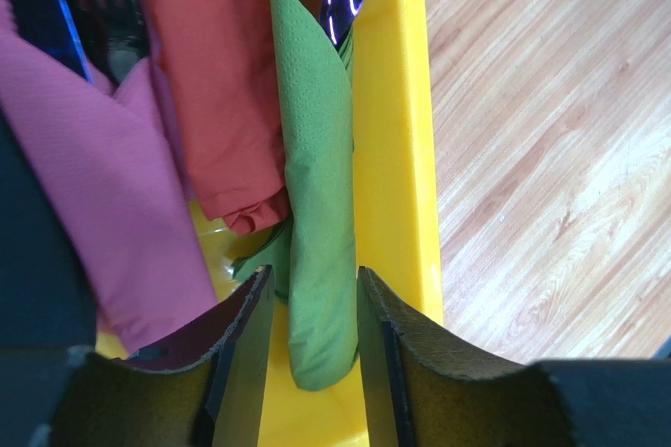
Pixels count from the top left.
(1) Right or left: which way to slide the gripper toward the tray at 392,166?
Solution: right
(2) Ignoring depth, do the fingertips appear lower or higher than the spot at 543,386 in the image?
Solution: higher
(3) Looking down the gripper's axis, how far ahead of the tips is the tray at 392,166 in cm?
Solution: 4.8
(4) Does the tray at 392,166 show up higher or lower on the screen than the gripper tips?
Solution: higher
